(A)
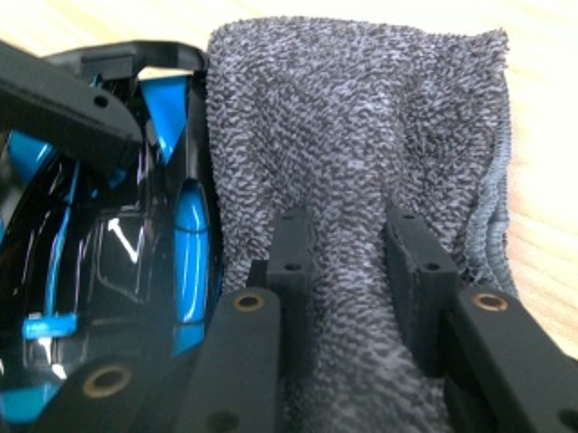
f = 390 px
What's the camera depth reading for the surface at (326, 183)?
Approximately 0.085 meters.
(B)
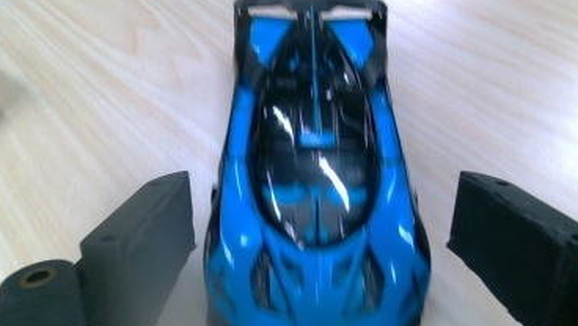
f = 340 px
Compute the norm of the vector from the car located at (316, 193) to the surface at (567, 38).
Approximately 0.193 meters.
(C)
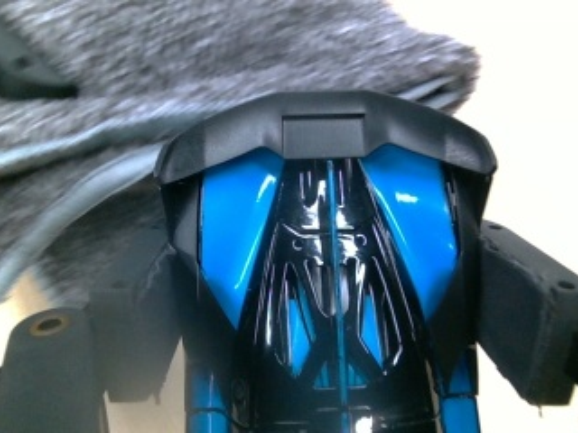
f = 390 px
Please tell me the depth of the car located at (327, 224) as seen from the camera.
Approximately 0.076 meters.
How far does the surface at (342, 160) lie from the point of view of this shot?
Approximately 0.077 meters.
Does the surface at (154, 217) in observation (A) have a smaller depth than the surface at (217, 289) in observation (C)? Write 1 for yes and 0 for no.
0
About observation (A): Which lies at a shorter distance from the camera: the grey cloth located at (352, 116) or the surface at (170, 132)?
The grey cloth located at (352, 116).
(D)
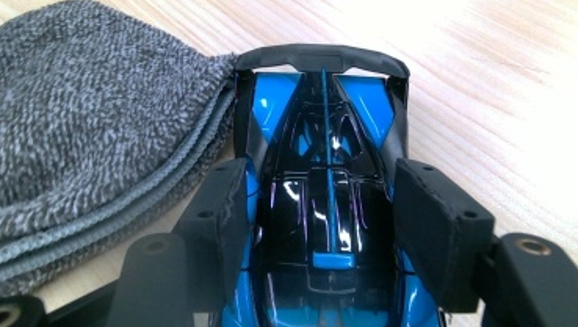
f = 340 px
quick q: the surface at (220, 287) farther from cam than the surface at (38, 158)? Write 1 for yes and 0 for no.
0
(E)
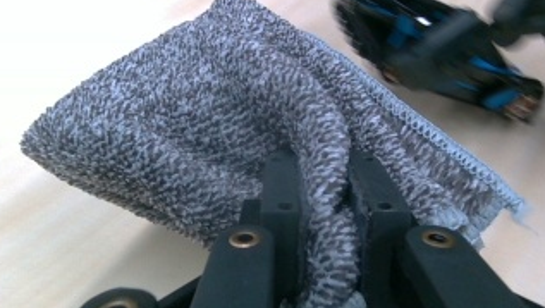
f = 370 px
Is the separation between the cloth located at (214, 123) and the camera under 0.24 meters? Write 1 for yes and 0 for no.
1
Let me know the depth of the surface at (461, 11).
Approximately 0.159 meters.
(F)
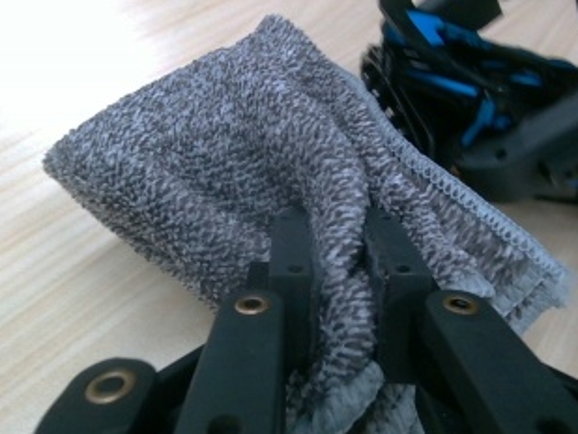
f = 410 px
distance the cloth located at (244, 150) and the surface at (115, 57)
Approximately 0.168 meters.
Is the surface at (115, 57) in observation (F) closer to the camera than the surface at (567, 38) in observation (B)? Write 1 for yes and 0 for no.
0
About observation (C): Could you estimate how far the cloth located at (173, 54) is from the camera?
Approximately 0.096 meters.
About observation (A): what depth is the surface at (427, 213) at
Approximately 0.094 meters.
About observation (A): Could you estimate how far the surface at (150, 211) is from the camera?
Approximately 0.102 meters.
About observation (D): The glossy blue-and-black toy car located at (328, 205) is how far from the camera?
Approximately 0.087 meters.
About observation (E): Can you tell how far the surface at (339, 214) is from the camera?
Approximately 0.086 meters.
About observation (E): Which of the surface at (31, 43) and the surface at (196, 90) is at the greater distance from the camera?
The surface at (31, 43).
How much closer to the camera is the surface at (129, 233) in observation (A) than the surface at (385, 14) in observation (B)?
0.054 meters.
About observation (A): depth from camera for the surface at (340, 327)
Approximately 0.073 meters.
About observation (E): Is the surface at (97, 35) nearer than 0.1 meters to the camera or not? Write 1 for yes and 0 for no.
0
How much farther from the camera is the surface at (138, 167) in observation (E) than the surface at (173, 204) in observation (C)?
0.024 meters.
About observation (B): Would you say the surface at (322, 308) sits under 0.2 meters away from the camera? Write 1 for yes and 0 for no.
1
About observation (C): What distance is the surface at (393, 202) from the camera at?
Approximately 0.075 meters.
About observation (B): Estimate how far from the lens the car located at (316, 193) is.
Approximately 0.108 meters.
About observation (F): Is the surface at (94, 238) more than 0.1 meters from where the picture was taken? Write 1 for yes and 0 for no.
1
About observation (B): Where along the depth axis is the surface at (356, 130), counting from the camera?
Approximately 0.117 meters.
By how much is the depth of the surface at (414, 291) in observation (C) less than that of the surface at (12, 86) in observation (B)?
0.094 meters.
